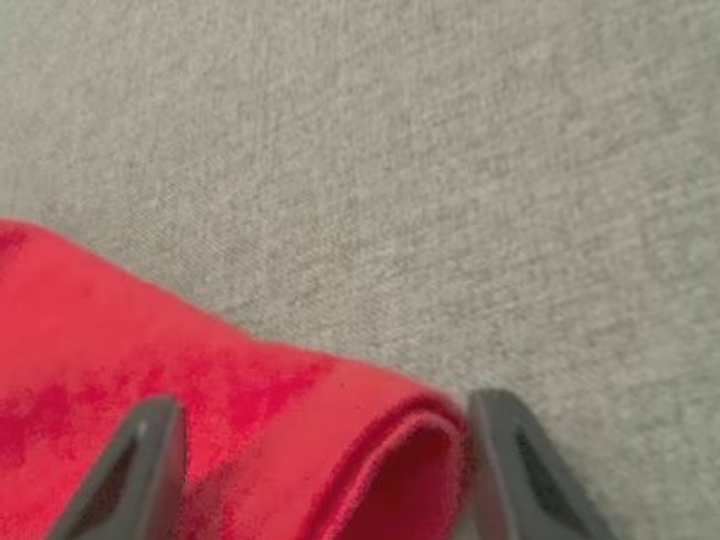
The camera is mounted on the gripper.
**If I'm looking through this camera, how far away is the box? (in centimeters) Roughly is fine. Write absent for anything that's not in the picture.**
absent

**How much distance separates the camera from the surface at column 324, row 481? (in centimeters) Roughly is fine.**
10 cm

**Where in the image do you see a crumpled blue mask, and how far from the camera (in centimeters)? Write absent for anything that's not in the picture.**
absent

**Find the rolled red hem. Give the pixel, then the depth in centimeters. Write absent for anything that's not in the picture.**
column 333, row 499, 10 cm

